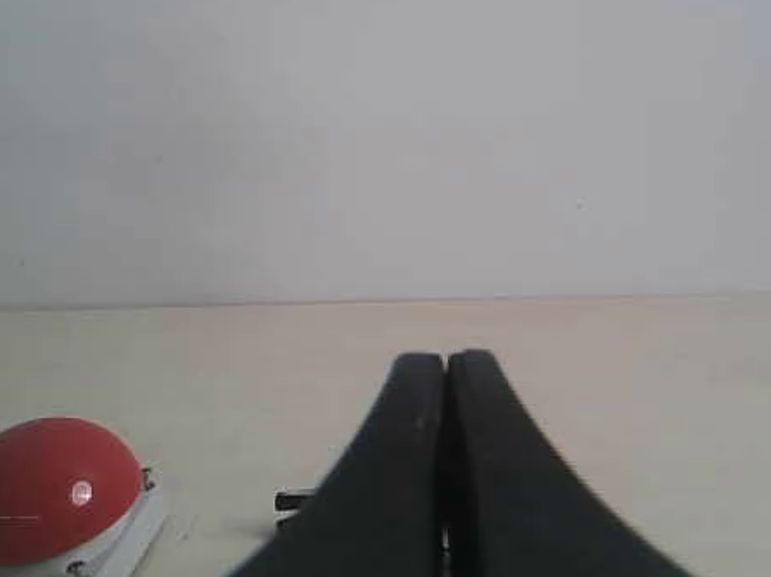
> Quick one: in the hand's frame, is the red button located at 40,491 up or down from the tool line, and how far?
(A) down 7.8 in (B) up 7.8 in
(A) down 7.8 in
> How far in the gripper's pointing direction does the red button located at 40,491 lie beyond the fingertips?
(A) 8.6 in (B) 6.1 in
(A) 8.6 in
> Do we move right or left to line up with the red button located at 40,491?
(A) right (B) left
(B) left
